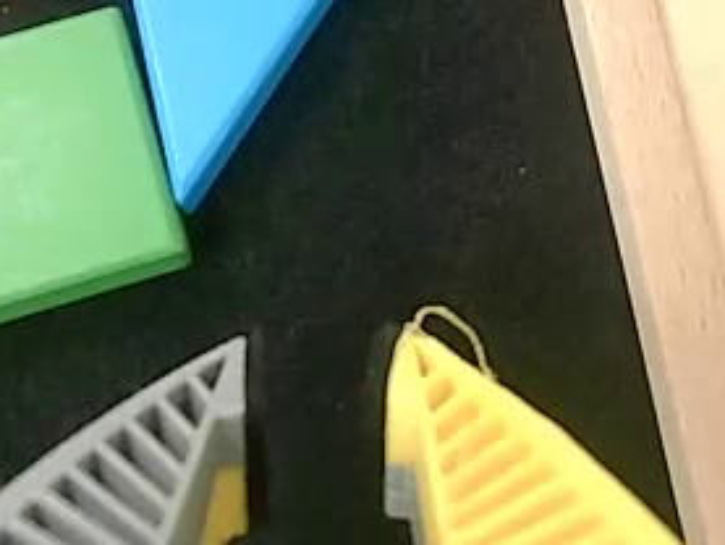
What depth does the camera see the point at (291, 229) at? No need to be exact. 15 cm.
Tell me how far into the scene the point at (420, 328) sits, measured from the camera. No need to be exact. 15 cm.
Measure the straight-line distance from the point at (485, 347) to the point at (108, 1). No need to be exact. 7 cm.
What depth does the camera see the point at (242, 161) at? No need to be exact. 16 cm.
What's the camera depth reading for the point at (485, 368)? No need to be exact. 15 cm.
